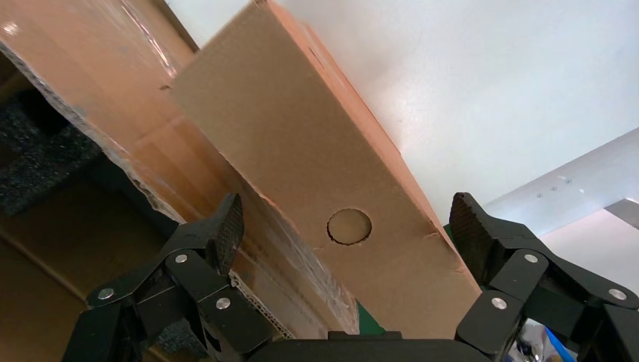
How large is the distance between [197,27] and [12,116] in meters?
0.215

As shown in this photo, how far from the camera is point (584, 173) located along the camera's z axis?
2.281 ft

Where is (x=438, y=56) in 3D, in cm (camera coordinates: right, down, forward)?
(12.6, -13.7, 34.8)

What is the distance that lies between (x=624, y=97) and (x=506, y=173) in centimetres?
14.9

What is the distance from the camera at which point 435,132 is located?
390 millimetres

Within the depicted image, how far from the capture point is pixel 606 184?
2.227ft

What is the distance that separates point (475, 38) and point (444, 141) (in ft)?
0.381

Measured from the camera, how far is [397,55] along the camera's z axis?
0.347 metres

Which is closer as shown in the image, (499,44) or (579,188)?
(499,44)

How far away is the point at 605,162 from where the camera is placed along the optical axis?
0.630 meters

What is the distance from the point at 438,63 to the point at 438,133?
0.081 m

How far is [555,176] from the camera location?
30.47 inches

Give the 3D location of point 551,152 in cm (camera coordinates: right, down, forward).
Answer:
(29.0, -4.1, 40.8)

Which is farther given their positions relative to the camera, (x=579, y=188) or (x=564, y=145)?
(x=579, y=188)

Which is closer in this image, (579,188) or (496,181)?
(496,181)

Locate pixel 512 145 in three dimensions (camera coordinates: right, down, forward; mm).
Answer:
(236, -49, 401)

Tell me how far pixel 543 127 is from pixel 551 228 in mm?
597

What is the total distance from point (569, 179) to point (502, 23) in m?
0.584

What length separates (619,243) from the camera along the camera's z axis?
2.356 feet

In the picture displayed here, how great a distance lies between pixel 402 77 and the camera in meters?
0.358

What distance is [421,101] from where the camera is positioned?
0.372m
